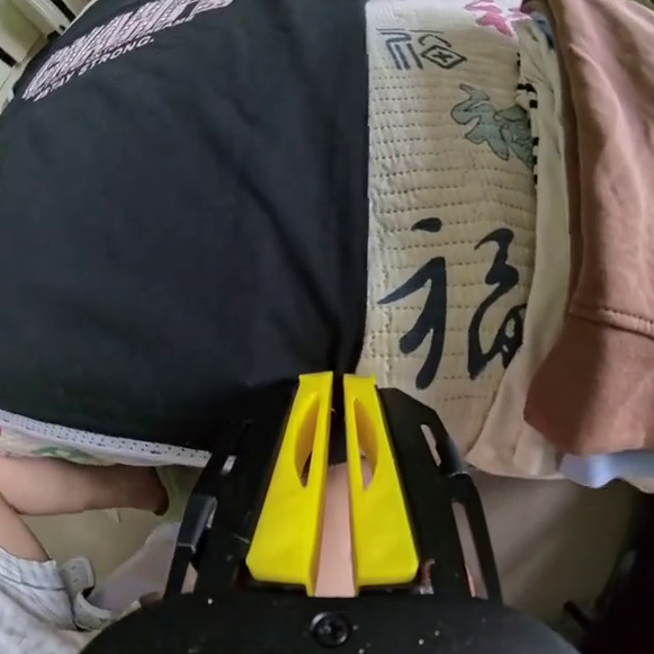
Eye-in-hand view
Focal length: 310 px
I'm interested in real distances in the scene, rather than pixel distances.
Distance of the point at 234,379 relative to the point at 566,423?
Approx. 195 millimetres
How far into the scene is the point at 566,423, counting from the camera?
Approx. 125 millimetres
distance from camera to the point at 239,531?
Approx. 59 millimetres
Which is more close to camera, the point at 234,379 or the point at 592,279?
The point at 592,279
